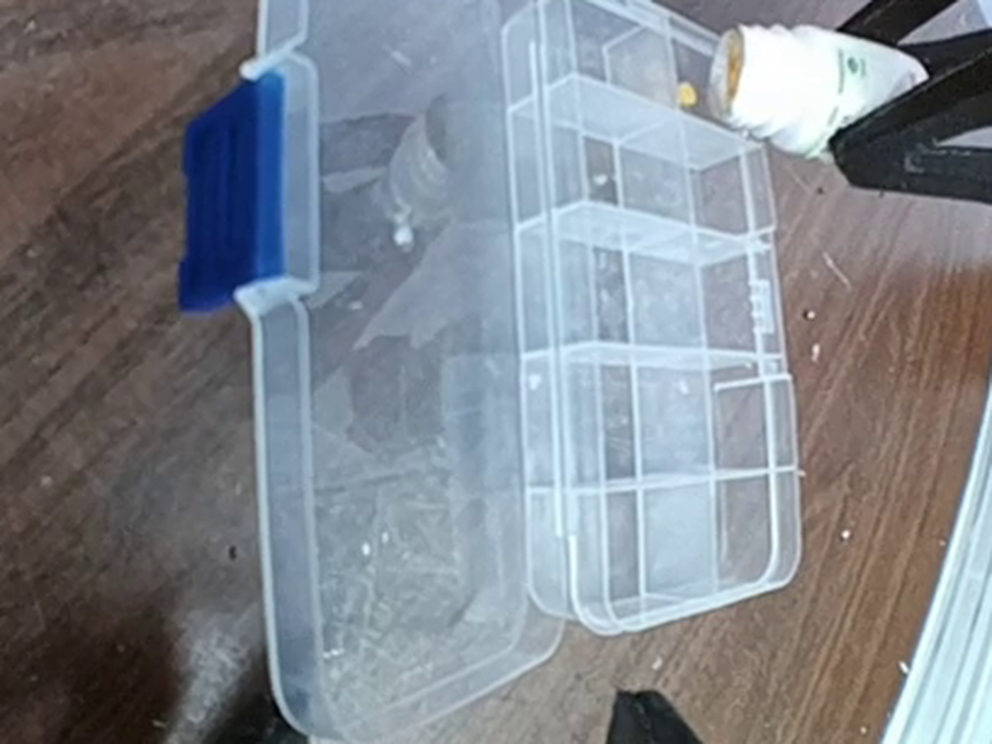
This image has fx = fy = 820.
If this photo were flipped left-to-right, would the blue latch at pixel (232, 147) be to the left or right of the small white bottle at pixel (788, 86)? Format: JSON
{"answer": "right"}
If I add a logo on one half, which half makes it overlap the small white bottle at pixel (788, 86), right or left? Format: JSON
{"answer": "right"}
Flicking between left and right images of a stereo camera here, which would appear to jump less: the blue latch at pixel (232, 147) or the small white bottle at pixel (788, 86)? Format: JSON
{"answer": "the small white bottle"}
